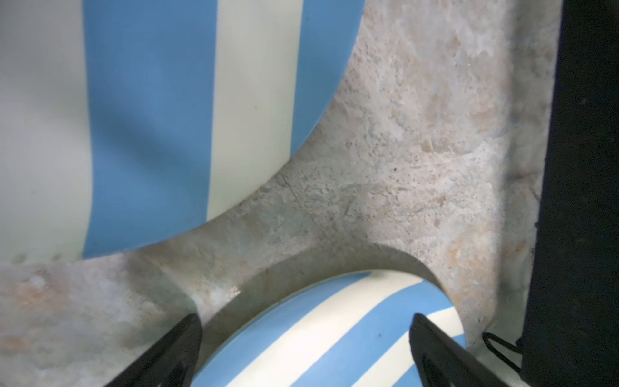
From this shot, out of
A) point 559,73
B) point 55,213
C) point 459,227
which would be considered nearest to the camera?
point 55,213

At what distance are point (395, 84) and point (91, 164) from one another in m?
0.12

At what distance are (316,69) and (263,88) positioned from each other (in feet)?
0.07

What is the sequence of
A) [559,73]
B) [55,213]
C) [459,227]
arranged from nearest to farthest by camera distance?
[55,213], [559,73], [459,227]

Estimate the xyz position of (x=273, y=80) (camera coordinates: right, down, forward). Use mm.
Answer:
(-12, -42, 83)

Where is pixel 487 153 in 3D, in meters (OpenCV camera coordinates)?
(0.113, -0.025, 0.134)

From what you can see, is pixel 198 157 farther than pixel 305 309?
No

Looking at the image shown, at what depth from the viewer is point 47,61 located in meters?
0.06

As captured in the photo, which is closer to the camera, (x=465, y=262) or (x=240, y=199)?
(x=240, y=199)

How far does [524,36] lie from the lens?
0.12 meters

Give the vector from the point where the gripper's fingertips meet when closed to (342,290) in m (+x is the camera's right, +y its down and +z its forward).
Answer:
(0.020, -0.004, 0.021)

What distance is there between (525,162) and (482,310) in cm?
10.9

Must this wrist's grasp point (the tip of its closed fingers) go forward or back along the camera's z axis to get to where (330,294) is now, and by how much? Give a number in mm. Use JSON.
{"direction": "forward", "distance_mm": 19}

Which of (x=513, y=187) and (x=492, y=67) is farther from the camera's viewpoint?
(x=513, y=187)

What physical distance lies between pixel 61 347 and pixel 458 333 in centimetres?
20.8

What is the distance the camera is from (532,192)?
15.6cm

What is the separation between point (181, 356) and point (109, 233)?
4.7cm

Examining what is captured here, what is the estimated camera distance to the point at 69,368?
0.272 feet

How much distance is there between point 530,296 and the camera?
13.6 centimetres

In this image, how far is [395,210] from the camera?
119mm

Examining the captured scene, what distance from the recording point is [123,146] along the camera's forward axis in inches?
2.85

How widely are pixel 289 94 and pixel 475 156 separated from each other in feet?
0.40

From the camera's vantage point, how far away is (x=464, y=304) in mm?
161

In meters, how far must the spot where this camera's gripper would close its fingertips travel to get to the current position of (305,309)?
0.02

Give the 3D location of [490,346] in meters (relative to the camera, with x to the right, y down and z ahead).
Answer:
(0.151, 0.114, 0.176)

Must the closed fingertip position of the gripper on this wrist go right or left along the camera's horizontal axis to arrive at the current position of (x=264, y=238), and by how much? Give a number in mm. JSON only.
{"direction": "left", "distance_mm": 19}

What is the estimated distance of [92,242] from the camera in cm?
7.3
